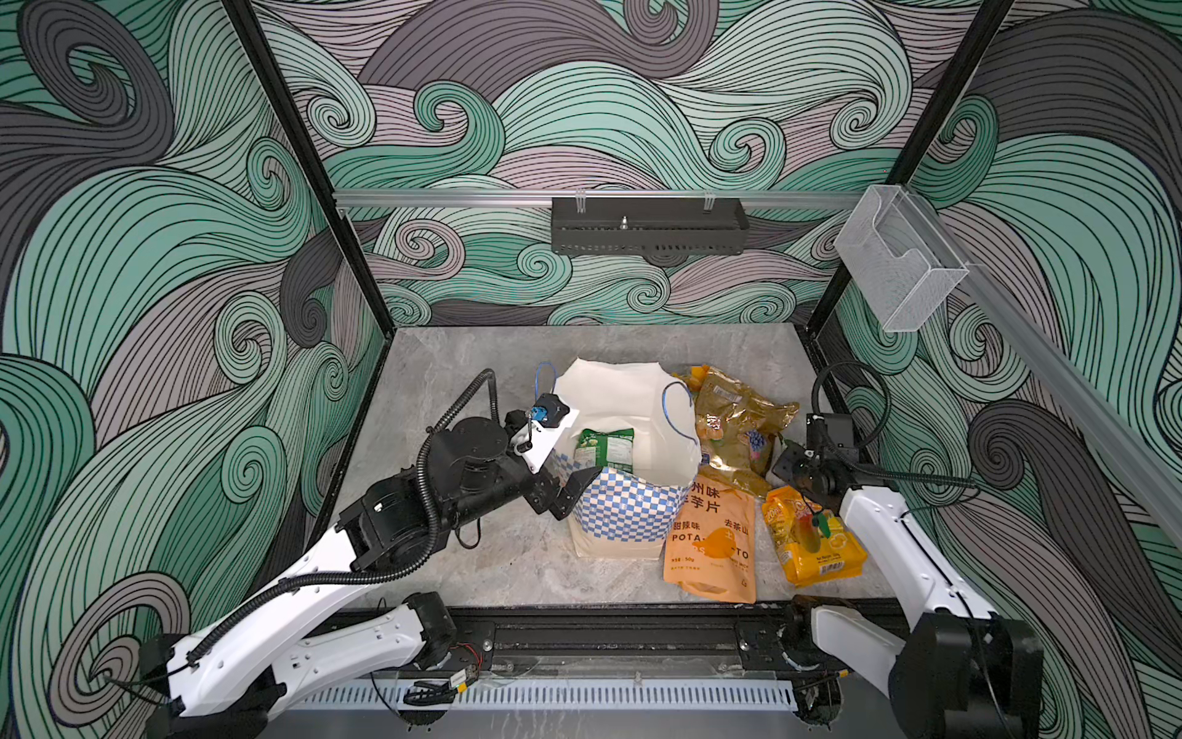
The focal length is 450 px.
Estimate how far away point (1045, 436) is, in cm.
66.7
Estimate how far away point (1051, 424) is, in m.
0.657
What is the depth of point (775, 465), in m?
0.782
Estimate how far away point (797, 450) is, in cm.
78.1
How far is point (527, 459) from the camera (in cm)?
53.3
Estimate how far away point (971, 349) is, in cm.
79.2
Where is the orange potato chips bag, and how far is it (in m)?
(715, 517), 0.869 m
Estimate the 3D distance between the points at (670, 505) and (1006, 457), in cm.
55.8
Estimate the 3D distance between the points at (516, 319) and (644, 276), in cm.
37.5
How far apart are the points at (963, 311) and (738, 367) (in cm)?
46.8
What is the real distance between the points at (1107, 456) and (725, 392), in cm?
55.7
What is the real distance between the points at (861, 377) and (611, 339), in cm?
62.5
